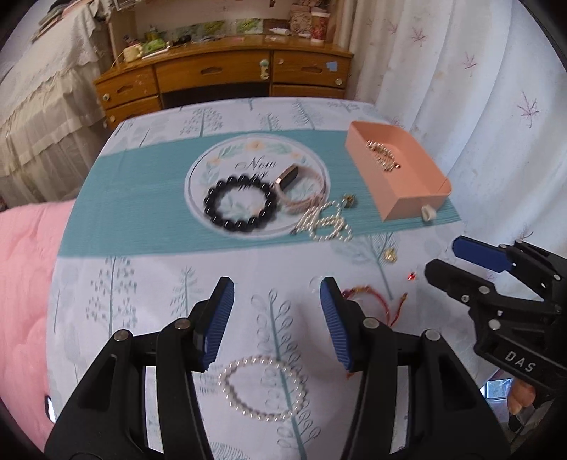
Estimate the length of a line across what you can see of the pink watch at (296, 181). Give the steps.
Real size ≈ 5.9 cm
Edge pixels: (287, 168), (312, 206)
Apparent size = sqrt((312 - 287)^2 + (206 - 168)^2) = 45 px
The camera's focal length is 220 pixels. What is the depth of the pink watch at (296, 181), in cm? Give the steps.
Distance = focal length * real size / apparent size = 220 * 5.9 / 45 = 28.8 cm
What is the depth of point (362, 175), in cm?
30.9
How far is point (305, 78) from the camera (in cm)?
78.6
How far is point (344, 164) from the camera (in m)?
0.33
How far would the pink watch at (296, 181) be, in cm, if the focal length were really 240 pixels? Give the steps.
Distance = focal length * real size / apparent size = 240 * 5.9 / 45 = 31.5 cm
